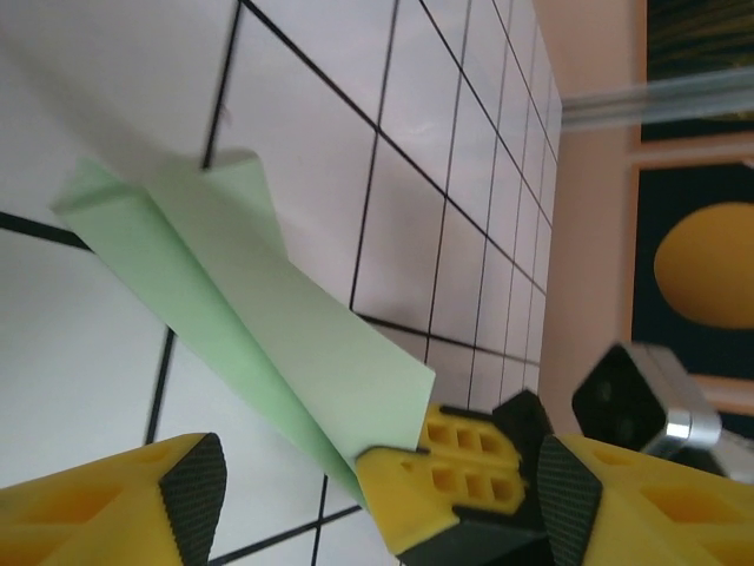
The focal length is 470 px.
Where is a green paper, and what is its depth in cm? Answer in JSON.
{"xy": [362, 388], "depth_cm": 15.4}
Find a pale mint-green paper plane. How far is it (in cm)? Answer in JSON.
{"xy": [192, 238], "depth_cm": 14.7}
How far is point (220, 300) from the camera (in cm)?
16.3
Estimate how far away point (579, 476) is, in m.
0.077
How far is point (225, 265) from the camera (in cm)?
14.6
